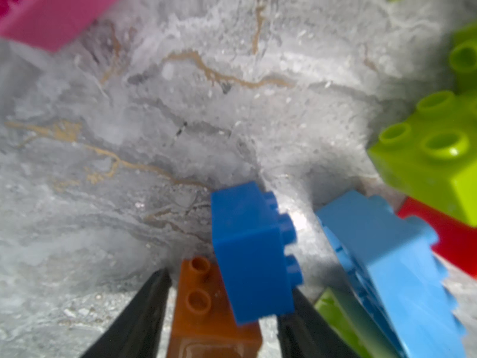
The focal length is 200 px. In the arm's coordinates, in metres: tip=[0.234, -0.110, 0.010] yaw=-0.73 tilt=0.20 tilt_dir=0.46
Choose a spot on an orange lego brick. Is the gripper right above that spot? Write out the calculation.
Orange lego brick: pixel (206, 334)
Spot straight below the gripper: (219, 282)
Offset right in the image: about -0.007 m
Offset up in the image: about 0.009 m, after correcting for the viewing angle (in raw pixels, the point is below the landing spot)
Image right, in the arm's axes = (cos(yaw), sin(yaw)) = (cos(-0.73), sin(-0.73)) = (0.745, -0.667)
Image up, in the arm's axes = (-sin(yaw), cos(yaw)) = (0.667, 0.745)
Move = offset right * image right + offset up * image up = -0.007 * (0.745, -0.667) + 0.009 * (0.667, 0.745) = (0.001, 0.011) m
Target = tip + move = (0.234, -0.110) + (0.001, 0.011) = (0.235, -0.099) m
Length of the move = sqrt(0.001^2 + 0.011^2) = 0.011 m
Lined up (within 0.02 m)? 0.011 < 0.02, so yes
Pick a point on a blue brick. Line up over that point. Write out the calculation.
Blue brick: pixel (252, 231)
Spot straight below the gripper: (219, 282)
Offset right in the image: about 0.007 m
Offset up in the image: about 0.044 m
Image right, in the arm's axes = (cos(yaw), sin(yaw)) = (cos(-0.73), sin(-0.73)) = (0.745, -0.667)
Image up, in the arm's axes = (-sin(yaw), cos(yaw)) = (0.667, 0.745)
Move = offset right * image right + offset up * image up = 0.007 * (0.745, -0.667) + 0.044 * (0.667, 0.745) = (0.035, 0.028) m
Target = tip + move = (0.234, -0.110) + (0.035, 0.028) = (0.269, -0.082) m
Length of the move = sqrt(0.035^2 + 0.028^2) = 0.045 m
Lined up before the move (within 0.02 m)? 0.045 >= 0.02, so no
